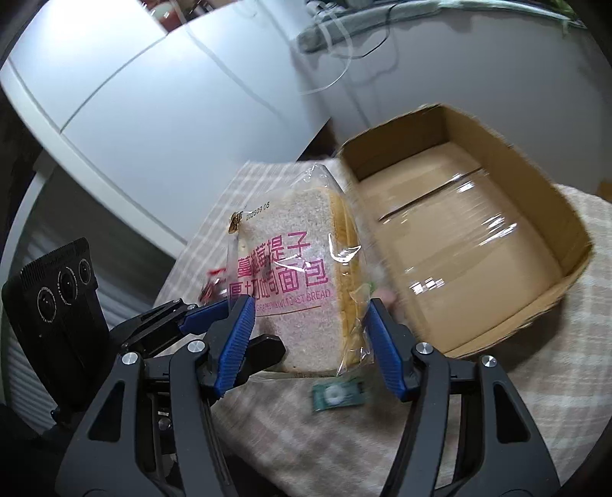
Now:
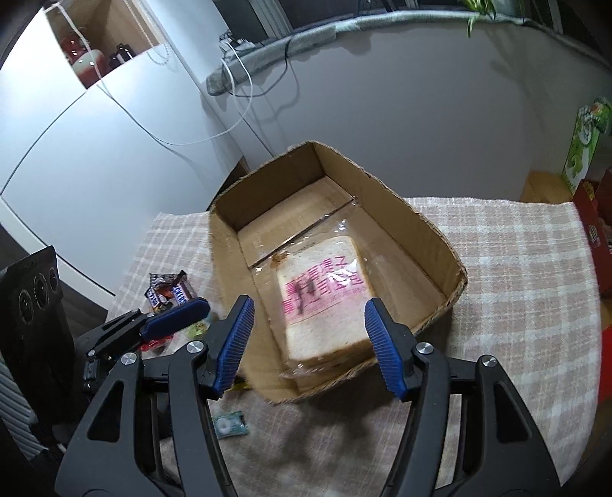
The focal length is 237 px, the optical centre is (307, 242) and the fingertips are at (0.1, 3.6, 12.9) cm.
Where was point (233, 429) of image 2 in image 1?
[346, 398]
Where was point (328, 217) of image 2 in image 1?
[459, 181]
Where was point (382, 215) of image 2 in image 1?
[514, 186]
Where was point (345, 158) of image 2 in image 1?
[481, 125]
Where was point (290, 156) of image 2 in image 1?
[422, 114]
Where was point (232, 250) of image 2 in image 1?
[359, 200]
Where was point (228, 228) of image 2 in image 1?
[354, 176]
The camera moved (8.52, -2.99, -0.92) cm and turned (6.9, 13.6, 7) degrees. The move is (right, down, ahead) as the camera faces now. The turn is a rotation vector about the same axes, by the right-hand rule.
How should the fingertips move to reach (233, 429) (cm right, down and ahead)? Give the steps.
Match in image 1: (346, 398)
Lens distortion: too large to triangulate
Estimated depth ≈ 16.9 cm
Right of the camera ≈ -7.3 cm
Down from the camera ≈ 18.4 cm
Offset = (right, down, depth) − fingertips = (-7.3, 18.4, 16.9) − (0.1, 3.6, 12.9) = (-7.4, 14.8, 4.0) cm
Is that point where the fingertips would close? no
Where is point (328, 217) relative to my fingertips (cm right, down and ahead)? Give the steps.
Match in image 1: (459, 181)
Lens distortion: too large to triangulate
Estimated depth ≈ 28.1 cm
Right of the camera = (x − centre x) × depth / focal length = (328 − 307) × 28.1 / 237 = 2.5 cm
Down from the camera = (y − centre y) × depth / focal length = (217 − 242) × 28.1 / 237 = -3.0 cm
Offset = (right, down, depth) − fingertips = (2.5, -3.0, 28.1) − (0.1, 3.6, 12.9) = (2.4, -6.6, 15.2) cm
Is that point where the fingertips would close? no
